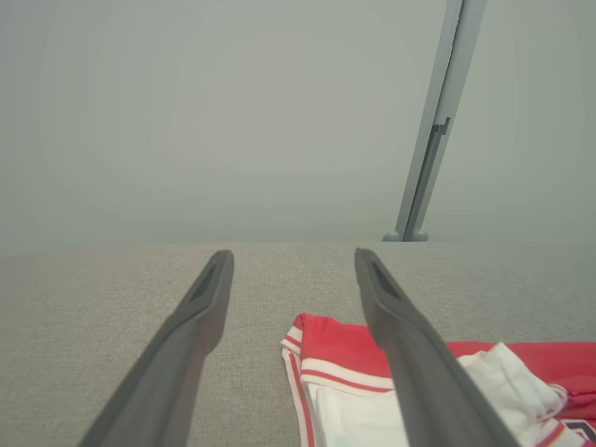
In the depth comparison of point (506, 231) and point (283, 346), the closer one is point (283, 346).
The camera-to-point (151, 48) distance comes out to 52.0 centimeters.
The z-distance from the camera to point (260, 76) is 56.4 centimeters.
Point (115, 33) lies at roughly 50.2 centimeters from the camera.
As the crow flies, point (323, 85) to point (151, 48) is 30.8 centimeters.
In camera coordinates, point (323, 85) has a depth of 58.5 centimeters.
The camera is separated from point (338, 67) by 57.6 centimeters.
